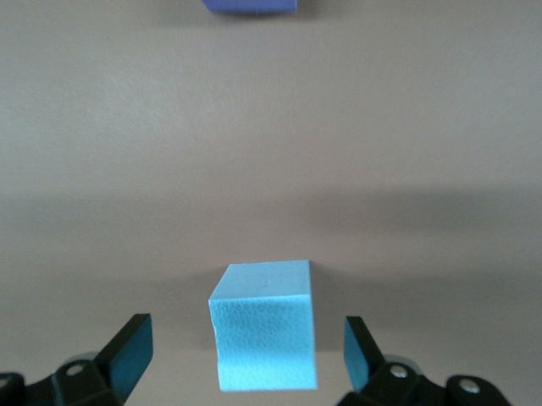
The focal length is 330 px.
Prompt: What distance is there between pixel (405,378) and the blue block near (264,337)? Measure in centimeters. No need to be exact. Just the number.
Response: 10

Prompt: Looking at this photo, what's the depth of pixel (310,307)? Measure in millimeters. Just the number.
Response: 183

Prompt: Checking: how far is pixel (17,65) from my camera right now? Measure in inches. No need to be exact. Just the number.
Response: 9

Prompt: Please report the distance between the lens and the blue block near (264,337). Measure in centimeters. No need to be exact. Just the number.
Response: 19

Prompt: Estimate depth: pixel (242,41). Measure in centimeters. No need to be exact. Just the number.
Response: 22

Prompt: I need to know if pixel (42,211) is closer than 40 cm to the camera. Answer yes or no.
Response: yes

